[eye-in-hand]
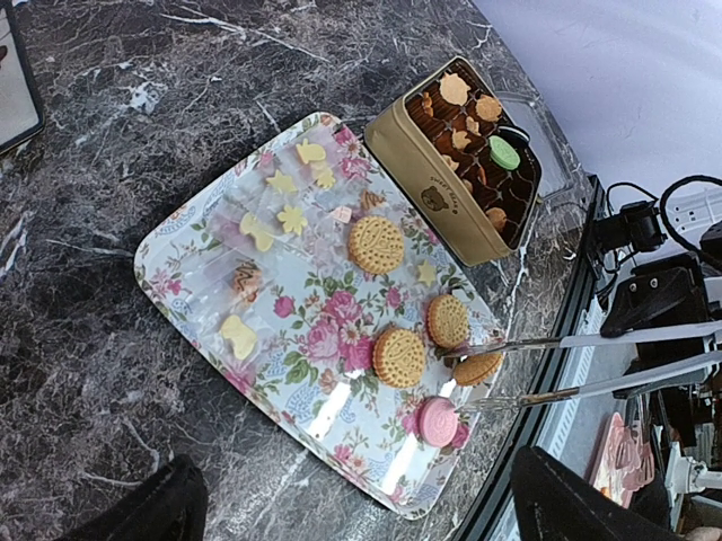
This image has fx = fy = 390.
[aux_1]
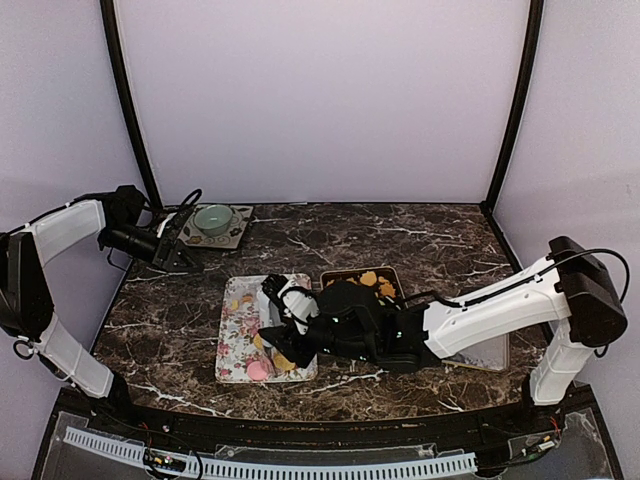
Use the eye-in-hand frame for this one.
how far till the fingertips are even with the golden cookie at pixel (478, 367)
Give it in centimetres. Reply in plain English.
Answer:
I'd say 19.4cm.
